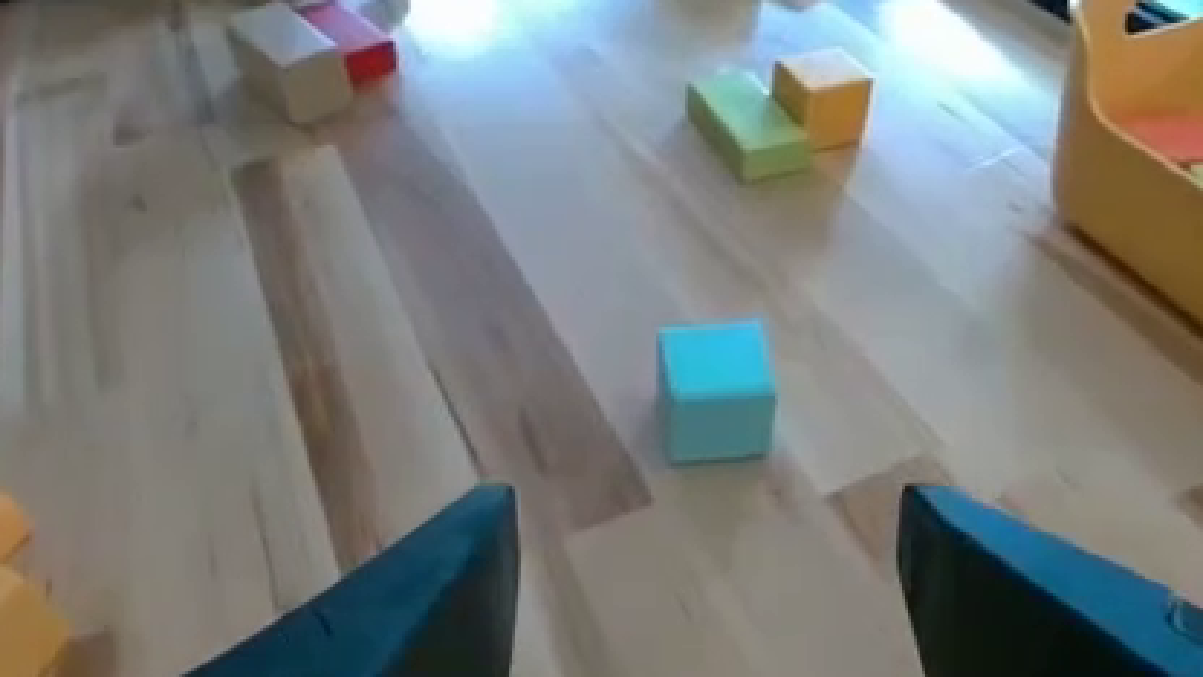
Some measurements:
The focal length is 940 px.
If the small teal cube at column 718, row 397 were moved to the other side of the pale wooden block at column 287, row 59, which way would it travel in the picture, left or right?
Left

To keep a napkin apart from the pale wooden block at column 287, row 59, which side of the photo, left or right, should it be placed on?
Right

Suppose a depth-based mist overlay is applied to the picture. Which of the pale wooden block at column 287, row 59 or the small teal cube at column 718, row 397 would be hidden less by the mist?
The small teal cube

Pulled directly away from the camera, would the pale wooden block at column 287, row 59 lead the way ahead of the small teal cube at column 718, row 397?
Yes

